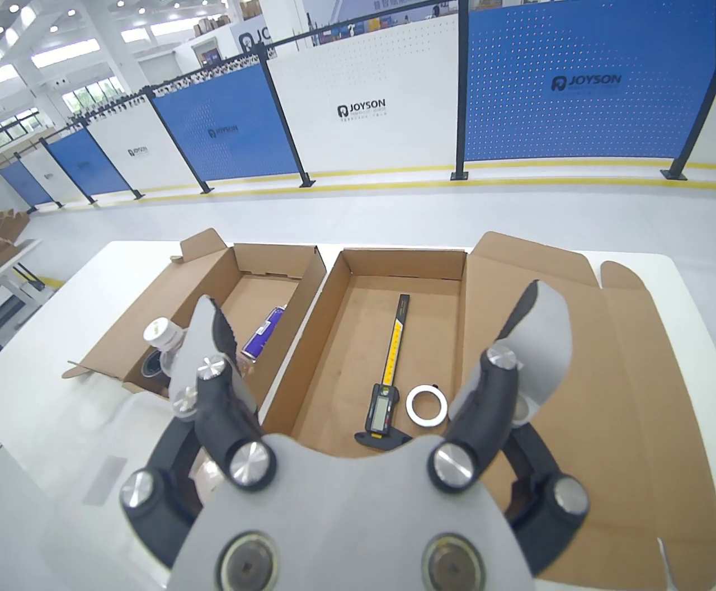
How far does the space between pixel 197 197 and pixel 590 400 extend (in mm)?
3938

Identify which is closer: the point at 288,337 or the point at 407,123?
the point at 288,337

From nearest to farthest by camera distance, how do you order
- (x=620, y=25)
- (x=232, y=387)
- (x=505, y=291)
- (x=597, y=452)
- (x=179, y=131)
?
1. (x=232, y=387)
2. (x=597, y=452)
3. (x=505, y=291)
4. (x=620, y=25)
5. (x=179, y=131)

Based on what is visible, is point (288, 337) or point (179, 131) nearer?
point (288, 337)

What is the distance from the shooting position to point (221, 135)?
269.4 cm

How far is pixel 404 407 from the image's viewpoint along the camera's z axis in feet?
1.128

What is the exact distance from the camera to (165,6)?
103.77 inches

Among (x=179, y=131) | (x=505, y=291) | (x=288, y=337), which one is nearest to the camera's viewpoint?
(x=505, y=291)

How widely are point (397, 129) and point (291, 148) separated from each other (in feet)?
3.466

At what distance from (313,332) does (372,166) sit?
7.729 feet

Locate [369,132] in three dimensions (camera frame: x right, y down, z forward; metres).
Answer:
(0.109, -1.271, 2.218)

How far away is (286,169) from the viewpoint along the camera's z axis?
2763mm

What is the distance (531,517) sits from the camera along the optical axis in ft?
0.199

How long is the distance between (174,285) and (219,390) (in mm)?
630

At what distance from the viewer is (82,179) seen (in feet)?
12.985

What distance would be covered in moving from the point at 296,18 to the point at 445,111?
1.741 meters

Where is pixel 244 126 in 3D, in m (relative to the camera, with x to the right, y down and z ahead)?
(-1.093, -1.529, 2.542)

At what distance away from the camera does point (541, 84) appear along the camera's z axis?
63.68 inches

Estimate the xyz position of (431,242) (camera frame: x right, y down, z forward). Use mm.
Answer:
(496, -276, 1766)

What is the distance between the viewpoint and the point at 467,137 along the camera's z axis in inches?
79.13

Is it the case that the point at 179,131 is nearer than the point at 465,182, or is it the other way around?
the point at 465,182

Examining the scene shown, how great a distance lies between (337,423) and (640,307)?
44.9 centimetres

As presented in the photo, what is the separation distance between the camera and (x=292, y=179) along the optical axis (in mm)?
2891
